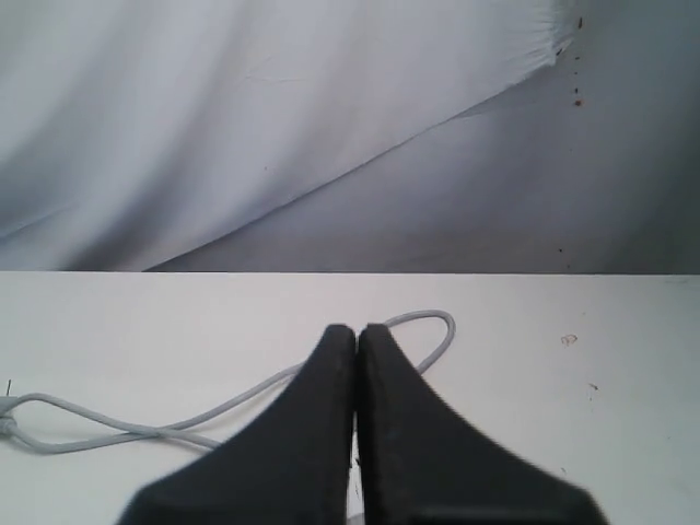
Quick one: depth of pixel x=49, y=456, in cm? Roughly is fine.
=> 48 cm
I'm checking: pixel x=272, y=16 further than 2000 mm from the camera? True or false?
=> false
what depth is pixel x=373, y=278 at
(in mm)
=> 702 mm
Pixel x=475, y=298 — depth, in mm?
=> 635 mm
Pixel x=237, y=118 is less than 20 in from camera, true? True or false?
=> false
